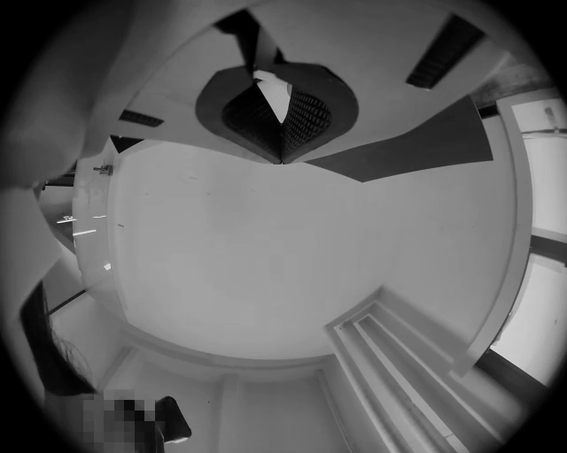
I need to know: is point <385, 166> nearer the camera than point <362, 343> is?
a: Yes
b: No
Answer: a
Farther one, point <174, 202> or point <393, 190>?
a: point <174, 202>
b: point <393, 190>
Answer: b
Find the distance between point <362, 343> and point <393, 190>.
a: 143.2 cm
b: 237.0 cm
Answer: a
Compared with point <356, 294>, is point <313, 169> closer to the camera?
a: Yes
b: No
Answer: a
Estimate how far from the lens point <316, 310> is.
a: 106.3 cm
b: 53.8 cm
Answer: a
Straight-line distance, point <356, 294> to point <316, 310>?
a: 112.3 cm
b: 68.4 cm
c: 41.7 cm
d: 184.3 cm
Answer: c
